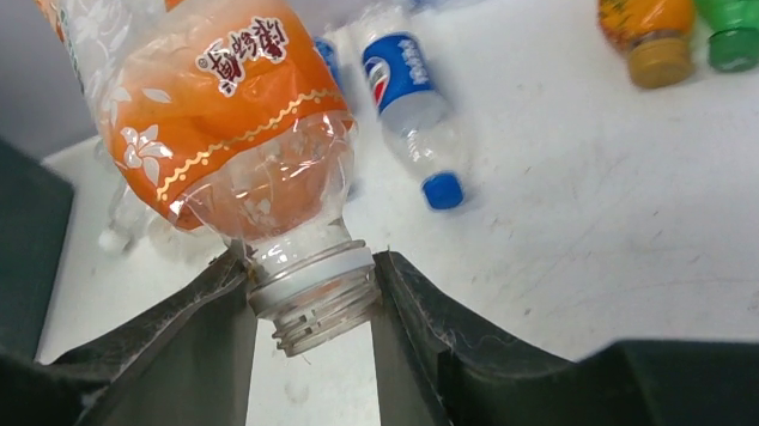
Perspective aside, which is smaller, the blue label at (393, 56) or the green cap at (735, 44)? green cap
what sideways direction should the orange label at (647, 4) move in to be centred in the image horizontally? left
Which direction, right or left, would a robot push the blue label at (393, 56) to get it to the orange label at (647, 4)? right
